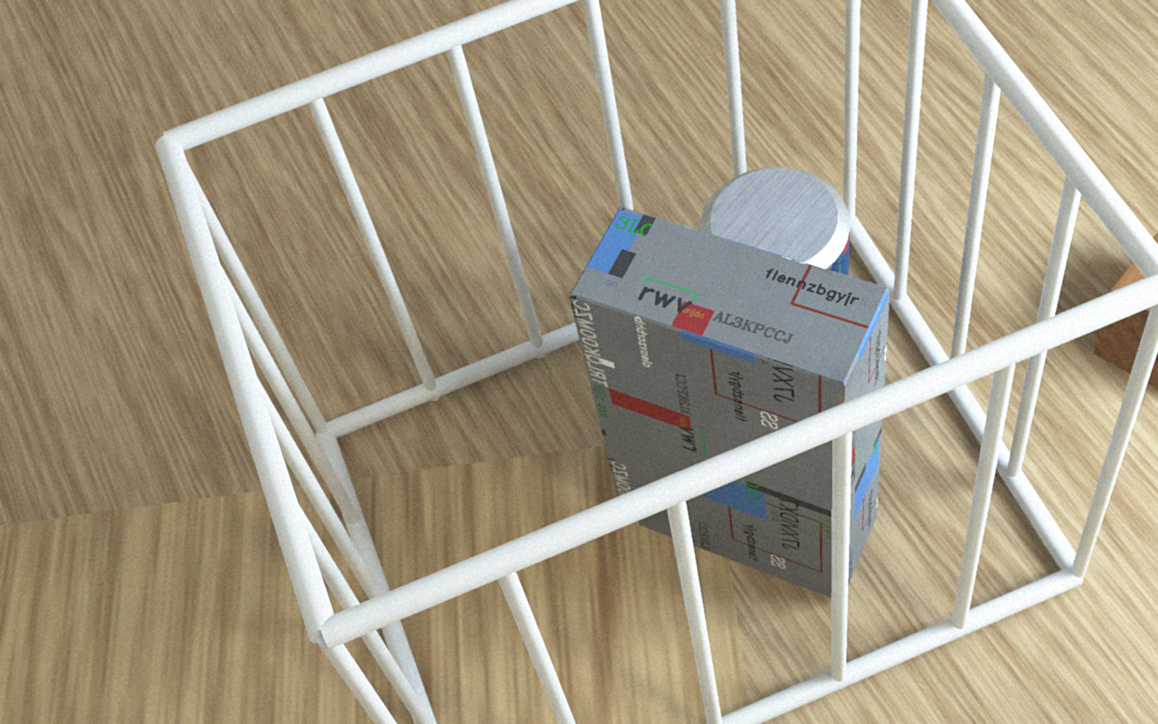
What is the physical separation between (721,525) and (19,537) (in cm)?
31.0

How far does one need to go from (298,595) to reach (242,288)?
19.6 centimetres

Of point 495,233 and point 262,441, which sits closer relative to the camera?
point 262,441

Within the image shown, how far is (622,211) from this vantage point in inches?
20.57

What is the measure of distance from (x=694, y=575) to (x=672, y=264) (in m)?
0.105

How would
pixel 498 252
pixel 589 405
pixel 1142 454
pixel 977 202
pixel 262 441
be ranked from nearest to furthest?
pixel 262 441, pixel 977 202, pixel 1142 454, pixel 589 405, pixel 498 252

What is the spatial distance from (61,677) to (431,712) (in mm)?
160

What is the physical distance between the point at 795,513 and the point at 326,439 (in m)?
0.219

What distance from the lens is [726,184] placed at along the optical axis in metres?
0.562

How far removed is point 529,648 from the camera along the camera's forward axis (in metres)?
0.462

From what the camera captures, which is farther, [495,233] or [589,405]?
[495,233]

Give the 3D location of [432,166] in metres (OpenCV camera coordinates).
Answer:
(-0.072, -0.096, 0.761)

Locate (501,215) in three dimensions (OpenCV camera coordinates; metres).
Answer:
(-0.030, -0.057, 0.606)

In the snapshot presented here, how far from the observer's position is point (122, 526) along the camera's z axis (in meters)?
0.673

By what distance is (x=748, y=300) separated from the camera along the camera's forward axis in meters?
0.496

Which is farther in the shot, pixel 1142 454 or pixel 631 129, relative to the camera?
pixel 631 129

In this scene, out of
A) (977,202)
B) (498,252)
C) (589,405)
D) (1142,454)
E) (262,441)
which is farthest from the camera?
(498,252)

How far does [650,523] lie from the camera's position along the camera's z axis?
0.632 m

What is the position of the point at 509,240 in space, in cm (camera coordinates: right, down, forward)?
(-2.8, -4.9, 61.9)

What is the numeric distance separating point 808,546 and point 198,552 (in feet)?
0.857

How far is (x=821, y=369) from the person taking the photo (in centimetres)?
47.8

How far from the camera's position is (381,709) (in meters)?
0.456

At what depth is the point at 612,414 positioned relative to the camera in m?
0.565
